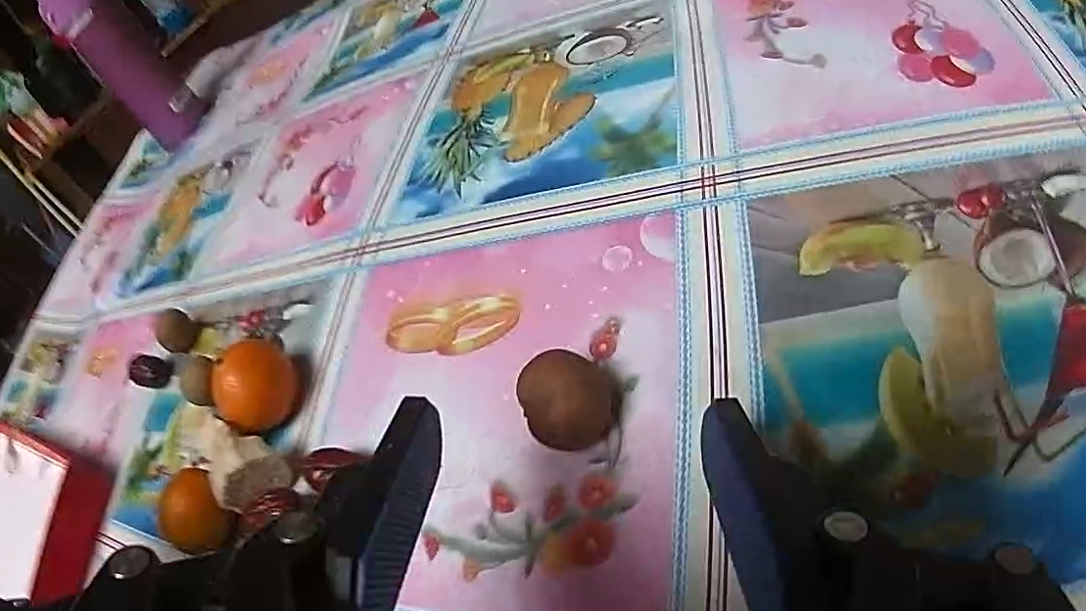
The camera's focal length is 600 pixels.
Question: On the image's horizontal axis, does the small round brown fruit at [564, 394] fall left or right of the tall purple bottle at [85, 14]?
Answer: right

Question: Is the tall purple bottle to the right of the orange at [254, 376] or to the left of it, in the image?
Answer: left

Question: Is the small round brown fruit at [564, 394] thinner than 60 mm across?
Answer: Yes.

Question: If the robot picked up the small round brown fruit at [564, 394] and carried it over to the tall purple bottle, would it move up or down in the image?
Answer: up

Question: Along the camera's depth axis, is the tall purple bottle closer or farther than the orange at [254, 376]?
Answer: farther

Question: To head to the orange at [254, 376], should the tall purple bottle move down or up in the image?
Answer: down

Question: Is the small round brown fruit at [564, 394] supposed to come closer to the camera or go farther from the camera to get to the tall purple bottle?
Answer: farther

